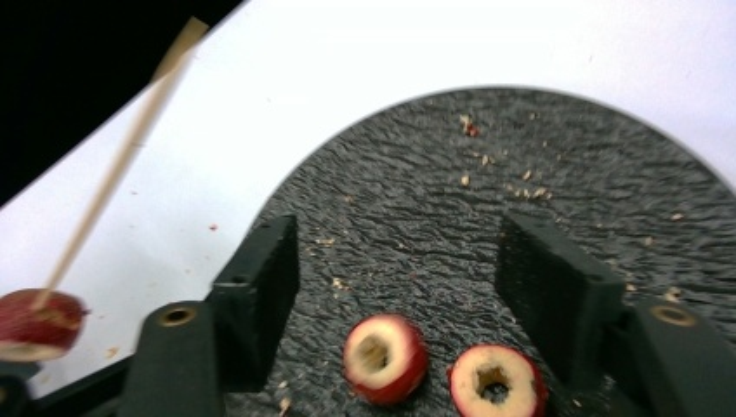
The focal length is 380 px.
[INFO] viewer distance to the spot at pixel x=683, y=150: 0.143 meters
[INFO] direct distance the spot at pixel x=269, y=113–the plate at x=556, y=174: 0.217 meters
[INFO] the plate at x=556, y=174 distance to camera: 0.166 meters
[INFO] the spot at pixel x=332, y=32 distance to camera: 0.334 meters
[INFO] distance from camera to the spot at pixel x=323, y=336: 0.166 meters
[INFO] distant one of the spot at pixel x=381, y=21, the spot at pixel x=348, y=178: The spot at pixel x=381, y=21
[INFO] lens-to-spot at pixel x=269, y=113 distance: 0.299 meters
